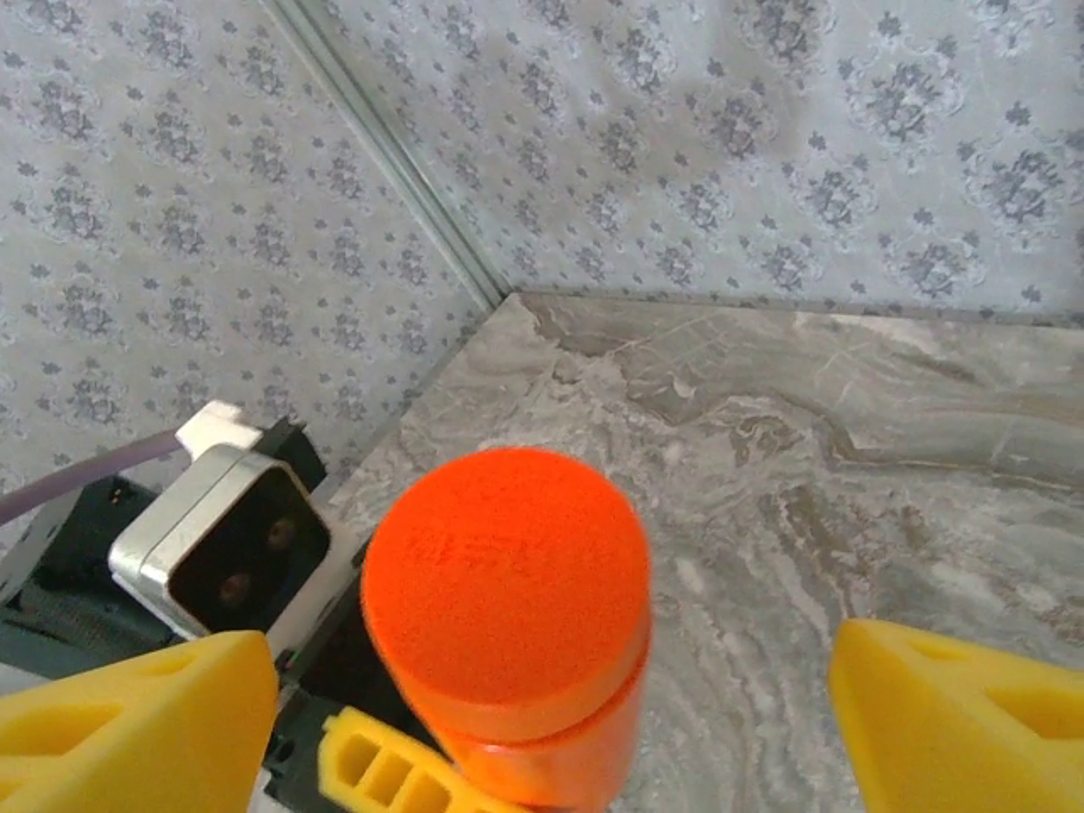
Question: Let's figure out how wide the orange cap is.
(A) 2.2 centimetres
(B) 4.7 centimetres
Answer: (B)

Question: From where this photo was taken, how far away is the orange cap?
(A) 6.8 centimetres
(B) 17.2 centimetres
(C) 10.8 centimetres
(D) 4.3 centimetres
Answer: (C)

